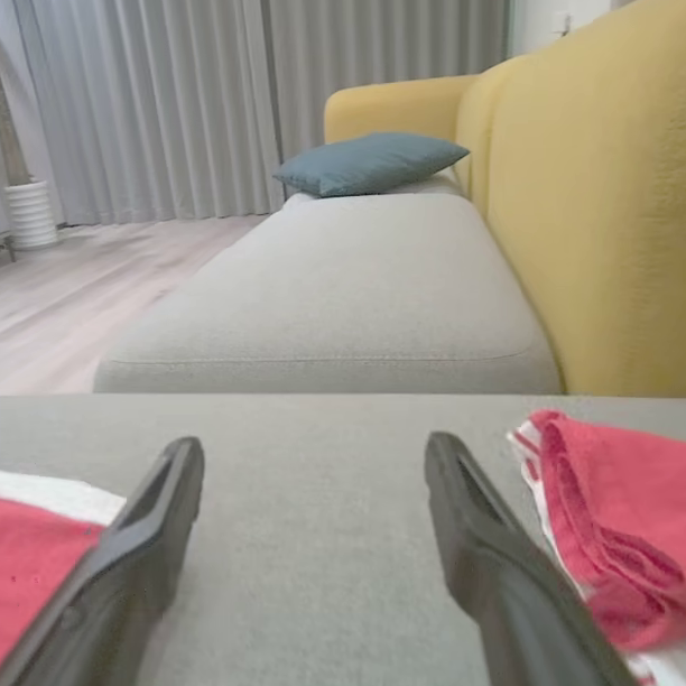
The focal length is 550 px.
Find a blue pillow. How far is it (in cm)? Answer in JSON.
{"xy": [382, 160], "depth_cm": 159.7}
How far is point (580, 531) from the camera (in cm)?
23.1
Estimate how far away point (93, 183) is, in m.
3.857
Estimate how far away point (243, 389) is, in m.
0.624
